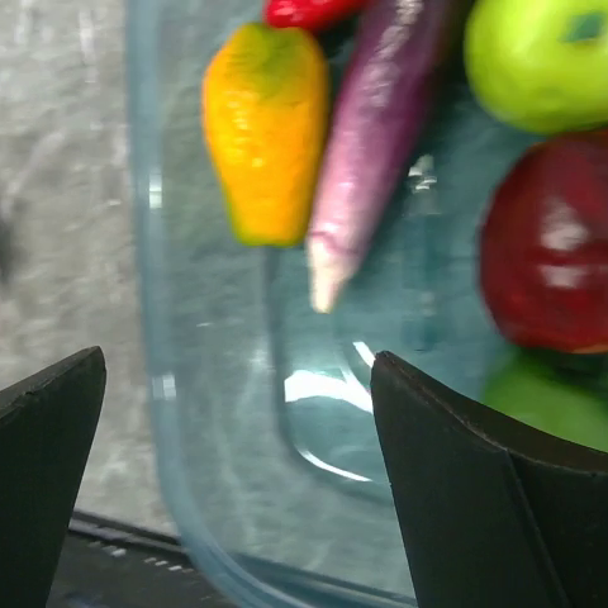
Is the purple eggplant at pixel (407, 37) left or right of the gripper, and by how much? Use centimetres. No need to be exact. 7 to the right
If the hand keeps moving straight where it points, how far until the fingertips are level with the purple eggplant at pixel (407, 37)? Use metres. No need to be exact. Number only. 0.13
